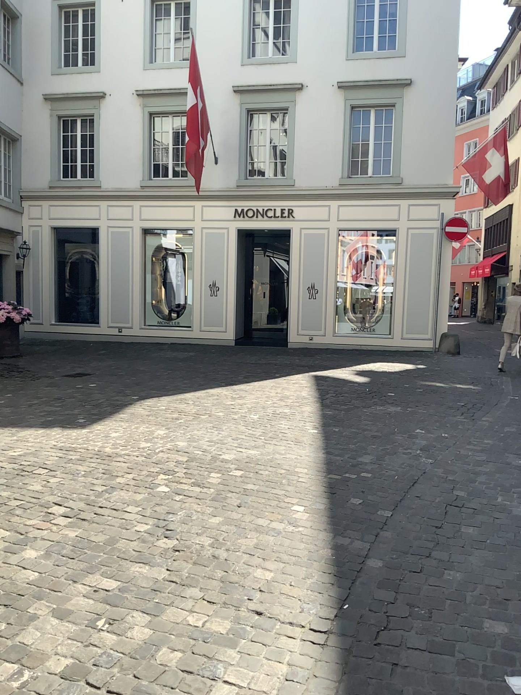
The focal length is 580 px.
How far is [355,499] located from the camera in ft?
12.7

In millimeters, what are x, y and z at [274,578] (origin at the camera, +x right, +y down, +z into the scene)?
(61, 1137, 2830)

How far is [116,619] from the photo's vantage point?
2.45 meters

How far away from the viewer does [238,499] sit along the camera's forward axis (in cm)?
379

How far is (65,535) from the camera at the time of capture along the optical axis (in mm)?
3189

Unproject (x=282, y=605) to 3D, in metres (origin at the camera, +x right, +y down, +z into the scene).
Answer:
(0.09, 1.17, 2.60)

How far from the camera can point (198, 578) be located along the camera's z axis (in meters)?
2.80

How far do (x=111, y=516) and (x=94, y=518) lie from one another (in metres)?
0.10

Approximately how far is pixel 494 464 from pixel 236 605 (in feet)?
9.68

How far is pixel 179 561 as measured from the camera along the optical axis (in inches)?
116

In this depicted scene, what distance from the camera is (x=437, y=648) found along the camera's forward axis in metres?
2.31

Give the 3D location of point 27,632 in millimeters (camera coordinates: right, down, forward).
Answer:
(-949, 1161, 2344)

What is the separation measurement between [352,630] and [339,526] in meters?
1.02

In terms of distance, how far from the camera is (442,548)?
3.20 metres

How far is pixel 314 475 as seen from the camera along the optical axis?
14.2ft
